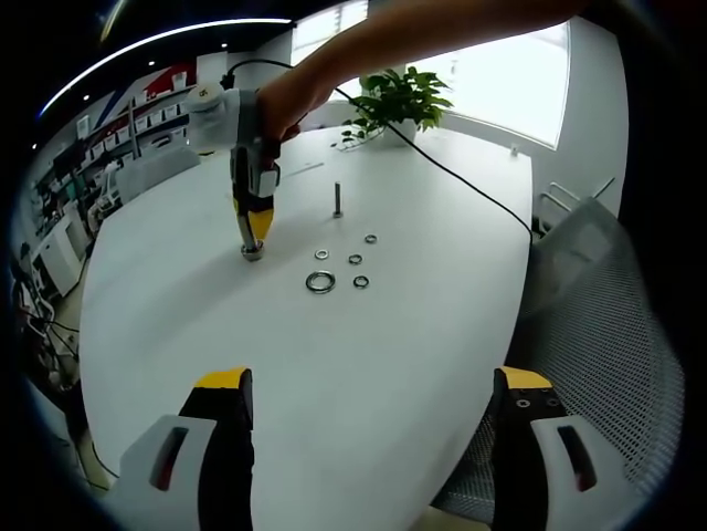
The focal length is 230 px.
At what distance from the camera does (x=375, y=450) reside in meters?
0.136

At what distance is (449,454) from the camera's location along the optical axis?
0.429ft

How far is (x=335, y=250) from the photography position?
0.312m

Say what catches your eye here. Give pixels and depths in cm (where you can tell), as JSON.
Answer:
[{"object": "small bolt", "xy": [337, 199], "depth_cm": 37.2}, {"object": "large washer", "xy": [322, 282], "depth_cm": 26.6}, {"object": "mesh chair", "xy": [597, 333]}, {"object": "potted plant", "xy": [403, 100], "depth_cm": 72.7}]

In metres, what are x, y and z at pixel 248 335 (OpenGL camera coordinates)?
(-0.116, -0.064, -0.205)

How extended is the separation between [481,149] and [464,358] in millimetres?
1336

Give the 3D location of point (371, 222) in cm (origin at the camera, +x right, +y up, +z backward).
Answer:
(1.0, 7.8, -37.4)

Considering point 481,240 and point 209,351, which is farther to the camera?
point 481,240

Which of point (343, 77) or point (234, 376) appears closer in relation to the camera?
point (234, 376)

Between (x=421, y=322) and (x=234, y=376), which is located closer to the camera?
(x=234, y=376)

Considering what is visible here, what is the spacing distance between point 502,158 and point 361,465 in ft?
4.563

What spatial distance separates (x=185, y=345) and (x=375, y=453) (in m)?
0.211

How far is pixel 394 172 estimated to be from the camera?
0.592m

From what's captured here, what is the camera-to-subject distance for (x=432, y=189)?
0.509m

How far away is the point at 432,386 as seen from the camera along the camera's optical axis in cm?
17.7

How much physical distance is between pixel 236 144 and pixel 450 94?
2613mm

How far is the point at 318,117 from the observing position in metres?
3.027

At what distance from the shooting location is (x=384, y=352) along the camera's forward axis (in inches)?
8.00
